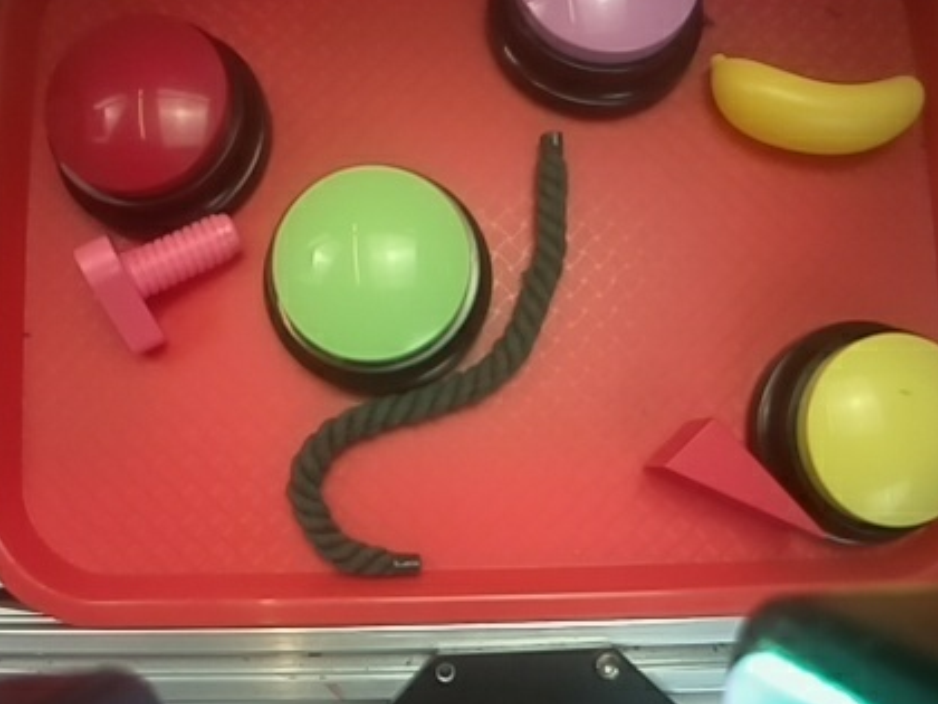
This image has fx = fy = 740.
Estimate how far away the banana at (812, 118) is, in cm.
28.1
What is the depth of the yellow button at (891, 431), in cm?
27.2
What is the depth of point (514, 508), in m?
0.291
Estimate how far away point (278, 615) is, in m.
0.282
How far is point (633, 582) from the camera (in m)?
0.286
